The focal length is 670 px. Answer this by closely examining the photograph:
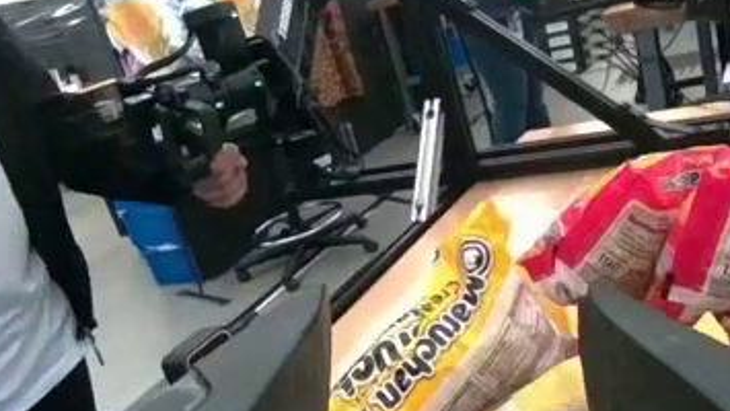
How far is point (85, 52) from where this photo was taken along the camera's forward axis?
379.5cm

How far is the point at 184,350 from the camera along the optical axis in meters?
0.467

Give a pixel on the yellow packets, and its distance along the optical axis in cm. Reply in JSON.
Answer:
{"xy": [463, 395], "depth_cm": 20.6}

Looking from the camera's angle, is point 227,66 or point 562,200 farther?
point 227,66

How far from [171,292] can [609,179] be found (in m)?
3.391

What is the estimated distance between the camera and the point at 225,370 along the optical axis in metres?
0.076

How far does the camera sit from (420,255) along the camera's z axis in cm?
64.7

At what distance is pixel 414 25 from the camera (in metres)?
0.744

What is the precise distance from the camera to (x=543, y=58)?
0.703 metres

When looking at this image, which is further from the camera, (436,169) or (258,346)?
(436,169)

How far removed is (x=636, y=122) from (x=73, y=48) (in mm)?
3739

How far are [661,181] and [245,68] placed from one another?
52.6cm

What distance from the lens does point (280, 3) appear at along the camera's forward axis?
874mm

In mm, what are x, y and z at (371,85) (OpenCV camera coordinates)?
(42, -694, 3847)

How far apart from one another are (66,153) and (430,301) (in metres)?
0.559

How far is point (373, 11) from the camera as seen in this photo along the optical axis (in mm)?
3851

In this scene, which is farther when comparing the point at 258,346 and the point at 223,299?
the point at 223,299

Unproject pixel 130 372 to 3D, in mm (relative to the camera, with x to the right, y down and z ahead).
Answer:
(-941, 676, 2725)
